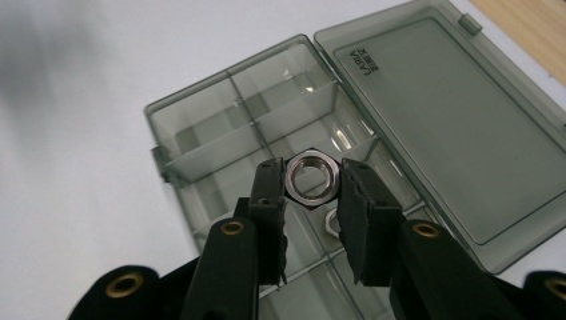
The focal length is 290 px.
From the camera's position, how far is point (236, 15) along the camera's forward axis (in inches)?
11.11

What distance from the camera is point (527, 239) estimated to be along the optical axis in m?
0.19

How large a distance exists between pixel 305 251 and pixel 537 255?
154 millimetres

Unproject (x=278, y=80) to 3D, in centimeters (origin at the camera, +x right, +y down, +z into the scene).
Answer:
(-0.4, -6.8, 24.8)

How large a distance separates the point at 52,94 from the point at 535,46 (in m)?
0.43

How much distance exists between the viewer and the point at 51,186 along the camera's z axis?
0.776 feet

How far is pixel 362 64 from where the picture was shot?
0.24 meters

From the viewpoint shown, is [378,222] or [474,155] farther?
[474,155]

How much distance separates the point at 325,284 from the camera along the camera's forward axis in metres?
0.19

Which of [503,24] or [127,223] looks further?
[503,24]

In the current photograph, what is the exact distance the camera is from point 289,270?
7.80 inches

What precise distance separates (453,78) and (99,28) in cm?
33.9

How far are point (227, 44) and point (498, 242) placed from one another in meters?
0.27

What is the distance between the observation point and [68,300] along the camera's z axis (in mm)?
203

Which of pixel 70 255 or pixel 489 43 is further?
pixel 489 43

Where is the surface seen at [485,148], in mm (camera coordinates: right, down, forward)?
(151, -8, 215)

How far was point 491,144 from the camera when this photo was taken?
0.21 meters
